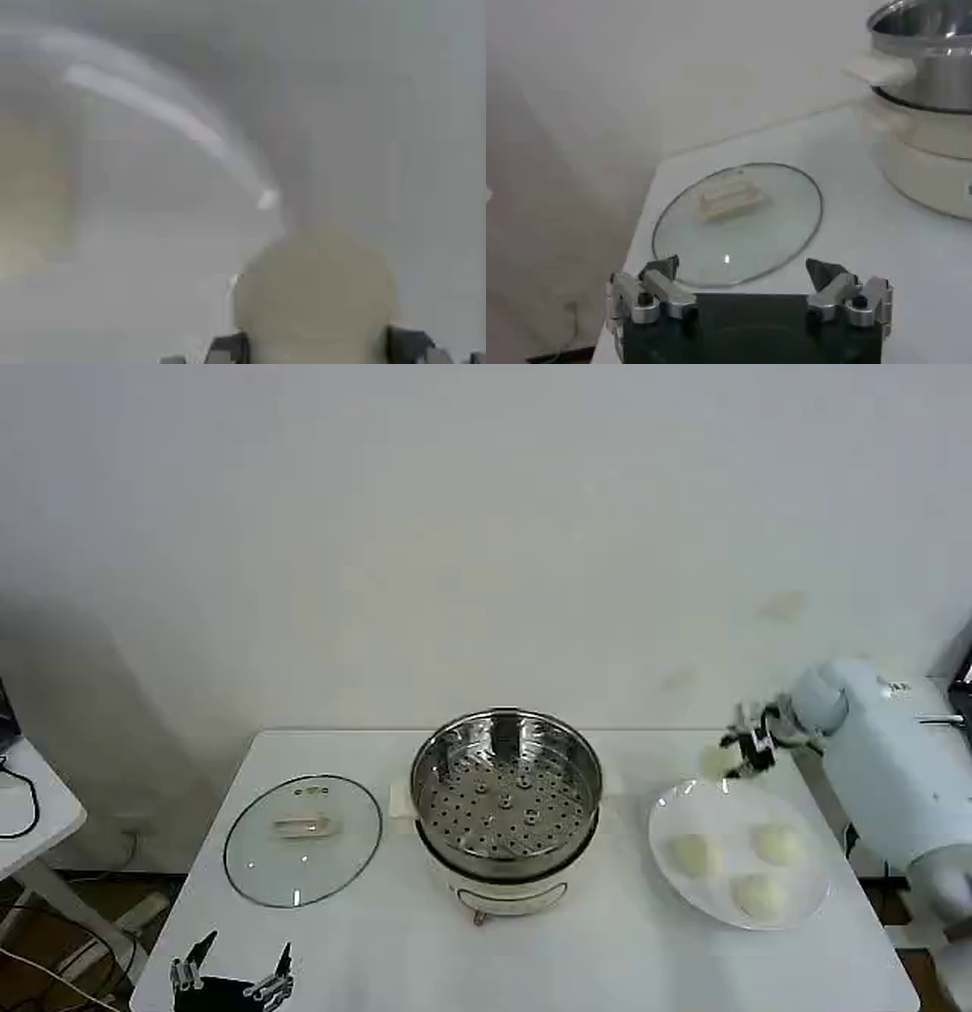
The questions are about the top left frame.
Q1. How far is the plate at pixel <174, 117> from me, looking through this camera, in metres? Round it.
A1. 0.29 metres

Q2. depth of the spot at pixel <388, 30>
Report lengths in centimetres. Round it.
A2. 36 centimetres

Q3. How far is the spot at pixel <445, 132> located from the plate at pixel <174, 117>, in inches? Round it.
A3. 8 inches

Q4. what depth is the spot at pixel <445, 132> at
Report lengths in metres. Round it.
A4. 0.37 metres

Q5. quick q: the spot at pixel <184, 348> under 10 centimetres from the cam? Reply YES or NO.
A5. NO

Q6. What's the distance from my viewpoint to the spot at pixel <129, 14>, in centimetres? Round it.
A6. 31 centimetres

